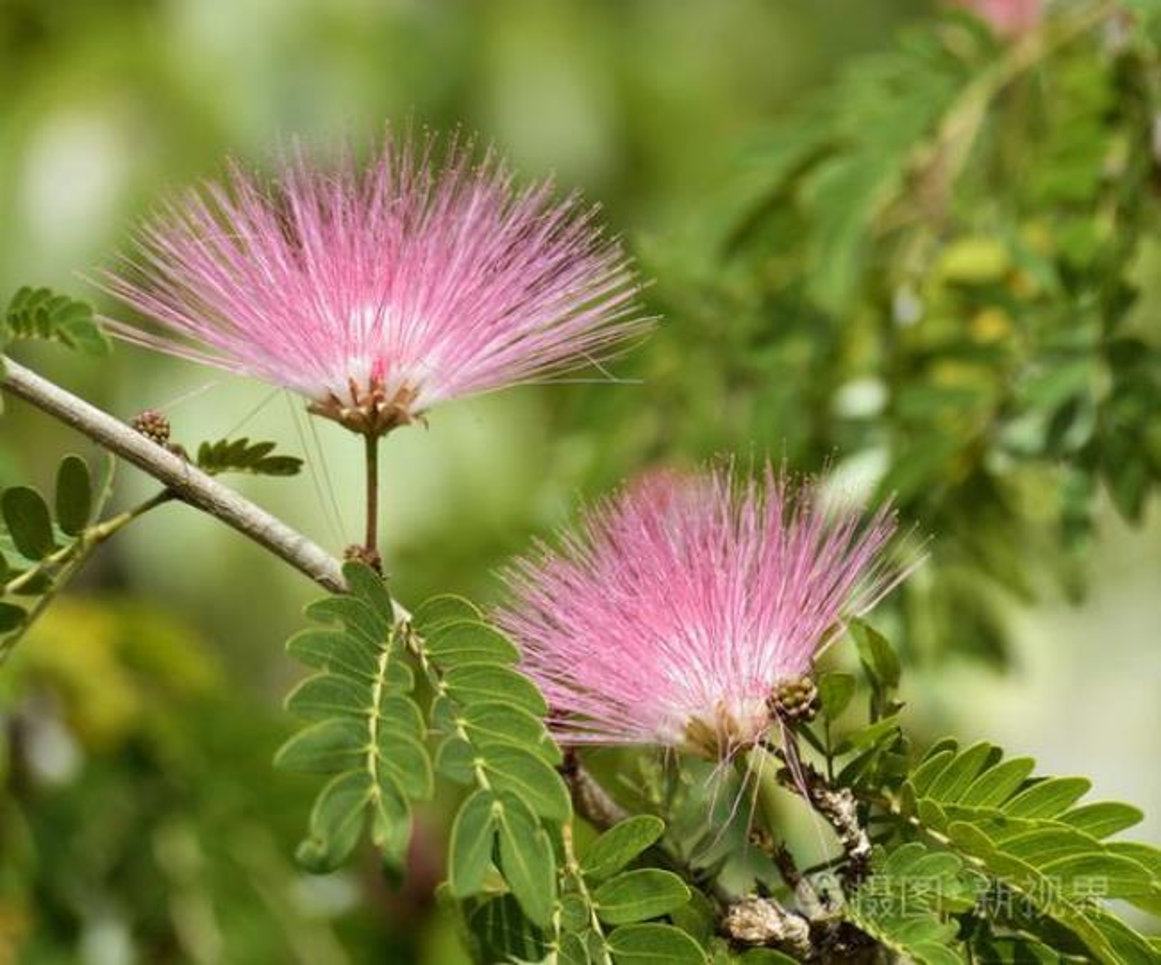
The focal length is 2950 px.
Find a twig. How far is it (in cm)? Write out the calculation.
Position in the image: (827, 808)
Edge pixels: (783, 731), (868, 871)
Size in the image = sqrt((868 - 783)^2 + (871 - 731)^2) = 164 px
Actual size: about 1.9 cm
Depth = focal length * actual size / size in the image = 2950 * 1.9 / 164 = 34.2 cm
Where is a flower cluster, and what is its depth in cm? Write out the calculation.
Position in the image: (693, 604)
Edge pixels: (526, 669), (893, 529)
Size in the image = sqrt((893 - 526)^2 + (669 - 529)^2) = 393 px
Actual size: about 4.7 cm
Depth = focal length * actual size / size in the image = 2950 * 4.7 / 393 = 35.3 cm
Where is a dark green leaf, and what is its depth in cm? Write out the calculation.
Position in the image: (526, 860)
Edge pixels: (508, 794), (543, 924)
Size in the image = sqrt((543 - 508)^2 + (924 - 794)^2) = 135 px
Actual size: about 1.5 cm
Depth = focal length * actual size / size in the image = 2950 * 1.5 / 135 = 32.8 cm
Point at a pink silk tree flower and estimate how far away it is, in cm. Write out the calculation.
Position in the image: (379, 279)
Edge pixels: (106, 279), (636, 285)
Size in the image = sqrt((636 - 106)^2 + (285 - 279)^2) = 530 px
Actual size: about 6.5 cm
Depth = focal length * actual size / size in the image = 2950 * 6.5 / 530 = 36.2 cm
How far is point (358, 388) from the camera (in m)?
0.360
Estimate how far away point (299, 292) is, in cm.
35.9
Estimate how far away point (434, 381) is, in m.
0.363
